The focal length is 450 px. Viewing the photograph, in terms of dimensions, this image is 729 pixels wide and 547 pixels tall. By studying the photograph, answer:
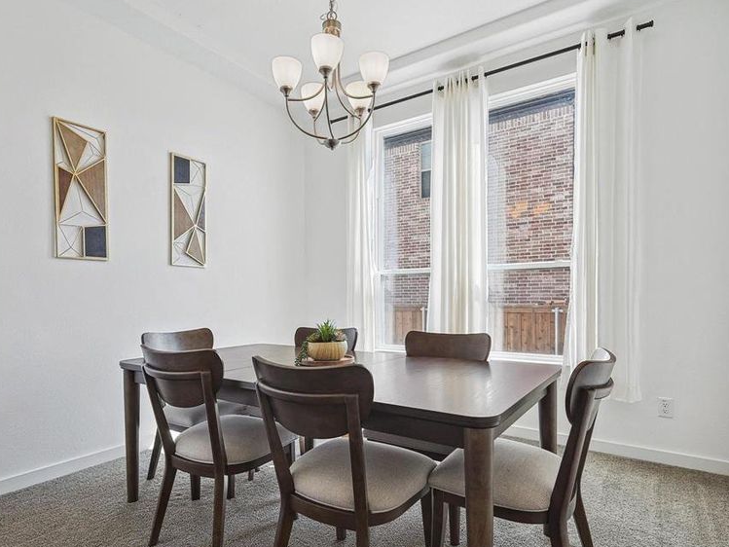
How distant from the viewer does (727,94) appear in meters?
2.66

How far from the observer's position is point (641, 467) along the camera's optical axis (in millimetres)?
2731

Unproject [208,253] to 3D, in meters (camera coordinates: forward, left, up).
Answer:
(3.72, 1.30, 0.17)

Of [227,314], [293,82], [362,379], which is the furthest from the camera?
[227,314]

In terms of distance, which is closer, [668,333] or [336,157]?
[668,333]

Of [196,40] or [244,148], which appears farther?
[244,148]

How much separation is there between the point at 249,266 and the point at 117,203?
1.29 m

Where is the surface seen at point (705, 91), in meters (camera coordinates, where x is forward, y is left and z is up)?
(2.72, -2.06, 1.10)

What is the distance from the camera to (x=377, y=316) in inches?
164

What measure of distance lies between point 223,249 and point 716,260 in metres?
3.52

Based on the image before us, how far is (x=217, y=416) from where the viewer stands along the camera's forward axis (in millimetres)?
1710

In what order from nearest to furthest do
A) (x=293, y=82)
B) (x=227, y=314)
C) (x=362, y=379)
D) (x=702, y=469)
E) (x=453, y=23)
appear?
(x=362, y=379) < (x=293, y=82) < (x=702, y=469) < (x=453, y=23) < (x=227, y=314)

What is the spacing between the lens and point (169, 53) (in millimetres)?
3408

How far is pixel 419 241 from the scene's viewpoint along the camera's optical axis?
4.03 meters

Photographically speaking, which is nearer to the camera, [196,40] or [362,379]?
[362,379]

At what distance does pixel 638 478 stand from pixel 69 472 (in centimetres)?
339

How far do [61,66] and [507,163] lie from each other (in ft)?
10.3

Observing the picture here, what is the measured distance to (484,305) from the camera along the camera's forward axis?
3450 millimetres

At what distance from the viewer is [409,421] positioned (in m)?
1.39

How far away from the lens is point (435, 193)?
12.2ft

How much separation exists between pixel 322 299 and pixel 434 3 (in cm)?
273

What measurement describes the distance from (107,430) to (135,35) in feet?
9.00

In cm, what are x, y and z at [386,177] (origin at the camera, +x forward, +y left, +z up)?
(425, -21, 91)
